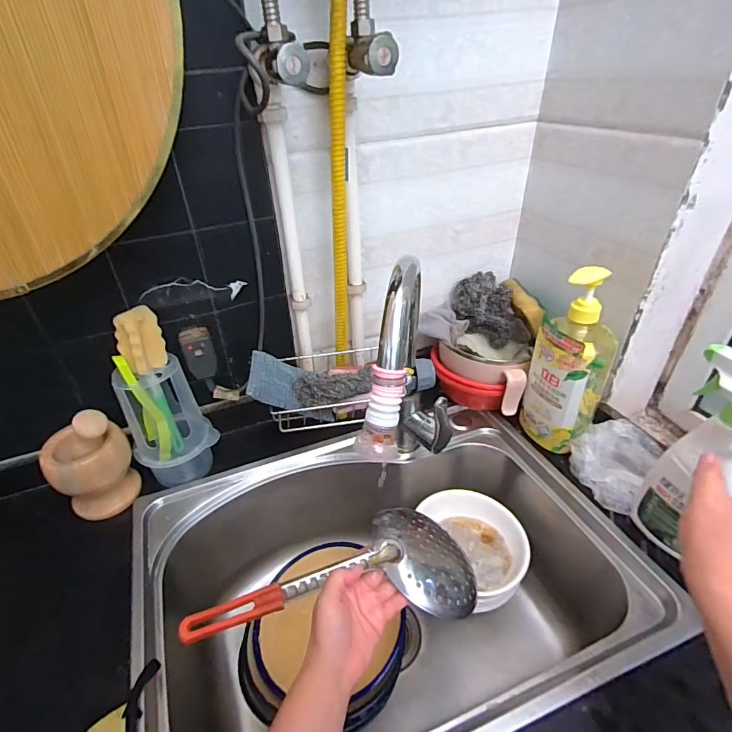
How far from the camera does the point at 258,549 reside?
2.158 ft

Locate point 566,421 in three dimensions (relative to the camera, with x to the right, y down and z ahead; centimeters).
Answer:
(27.9, 8.0, 63.2)

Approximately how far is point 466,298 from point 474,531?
1.228ft

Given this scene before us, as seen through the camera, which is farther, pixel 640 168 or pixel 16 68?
pixel 640 168

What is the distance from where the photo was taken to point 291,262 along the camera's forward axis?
2.006ft

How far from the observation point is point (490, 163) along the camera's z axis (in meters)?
0.68

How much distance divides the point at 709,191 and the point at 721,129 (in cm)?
6.7

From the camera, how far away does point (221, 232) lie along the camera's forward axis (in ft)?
1.90

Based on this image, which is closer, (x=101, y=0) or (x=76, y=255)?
(x=101, y=0)

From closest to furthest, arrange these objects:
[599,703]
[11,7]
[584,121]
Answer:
[11,7] → [599,703] → [584,121]

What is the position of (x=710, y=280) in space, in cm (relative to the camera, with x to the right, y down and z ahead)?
(45.5, -11.2, 61.8)

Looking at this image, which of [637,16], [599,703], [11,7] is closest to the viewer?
[11,7]

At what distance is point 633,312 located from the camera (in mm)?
609

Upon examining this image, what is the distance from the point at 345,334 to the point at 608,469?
1.365ft

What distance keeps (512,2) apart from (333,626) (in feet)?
2.45

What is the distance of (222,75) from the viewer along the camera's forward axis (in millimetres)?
495

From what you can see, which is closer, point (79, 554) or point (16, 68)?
point (16, 68)

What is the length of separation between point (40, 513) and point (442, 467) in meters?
0.61

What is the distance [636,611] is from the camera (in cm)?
48.6

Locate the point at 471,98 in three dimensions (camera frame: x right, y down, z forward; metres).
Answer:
(0.140, -0.359, 0.620)

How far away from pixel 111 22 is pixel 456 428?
640mm

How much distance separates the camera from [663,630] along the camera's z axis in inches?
18.13

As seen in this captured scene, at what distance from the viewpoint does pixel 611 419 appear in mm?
653
